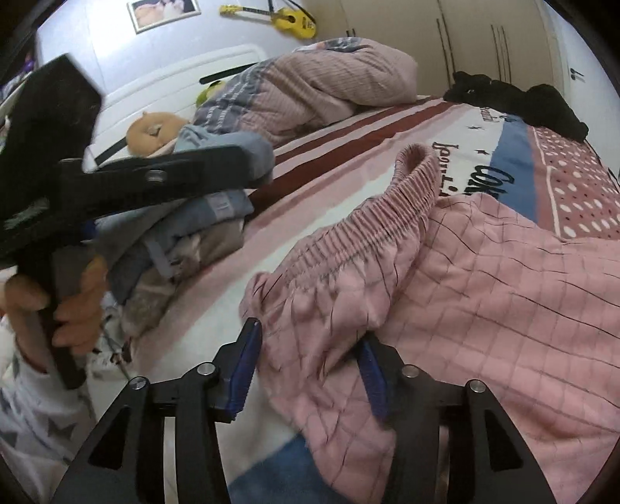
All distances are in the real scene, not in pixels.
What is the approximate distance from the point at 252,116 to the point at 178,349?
1.970 feet

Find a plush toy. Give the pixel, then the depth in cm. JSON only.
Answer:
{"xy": [155, 128], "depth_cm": 99.3}

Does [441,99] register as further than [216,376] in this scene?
Yes

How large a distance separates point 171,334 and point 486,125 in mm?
777

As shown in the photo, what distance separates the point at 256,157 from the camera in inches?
9.89

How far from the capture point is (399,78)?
0.62 meters

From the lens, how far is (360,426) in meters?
0.09

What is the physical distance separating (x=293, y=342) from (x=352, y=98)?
2.686ft

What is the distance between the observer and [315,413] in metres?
0.10

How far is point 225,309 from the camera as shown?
199 millimetres

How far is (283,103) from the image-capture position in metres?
0.56

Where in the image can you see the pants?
[484, 290]

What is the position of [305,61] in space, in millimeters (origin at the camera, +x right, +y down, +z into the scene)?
(3, -599, 518)

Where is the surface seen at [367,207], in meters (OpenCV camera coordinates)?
(0.032, -0.029, 0.118)

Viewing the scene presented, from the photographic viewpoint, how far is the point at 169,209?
0.681ft

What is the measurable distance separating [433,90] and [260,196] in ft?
6.36

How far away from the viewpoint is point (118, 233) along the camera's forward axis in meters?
0.17

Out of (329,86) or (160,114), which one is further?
(160,114)

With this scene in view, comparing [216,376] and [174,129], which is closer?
[216,376]
